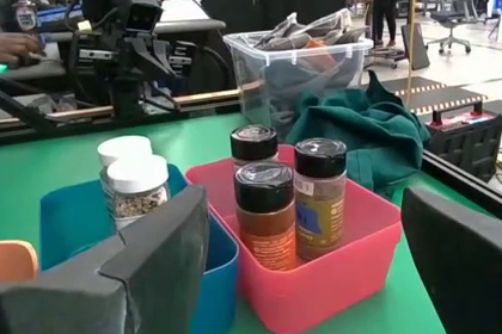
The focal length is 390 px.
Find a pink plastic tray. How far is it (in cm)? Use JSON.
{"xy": [299, 295], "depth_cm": 26.6}
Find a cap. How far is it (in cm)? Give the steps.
Location: (262, 178)
Endpoints: (234, 189), (292, 185)
Size in the image = sqrt((292 - 234)**2 + (189 - 185)**2) = 58 px
Physical size ~ 4.3 cm
Distance = focal length * physical size / size in the image = 390 * 4.3 / 58 = 28.9 cm
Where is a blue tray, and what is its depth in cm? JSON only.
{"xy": [77, 223], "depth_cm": 38.0}
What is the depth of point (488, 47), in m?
5.18
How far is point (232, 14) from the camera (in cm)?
262.0
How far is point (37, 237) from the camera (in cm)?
39.7
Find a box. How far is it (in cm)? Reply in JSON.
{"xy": [286, 73], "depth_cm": 55.9}
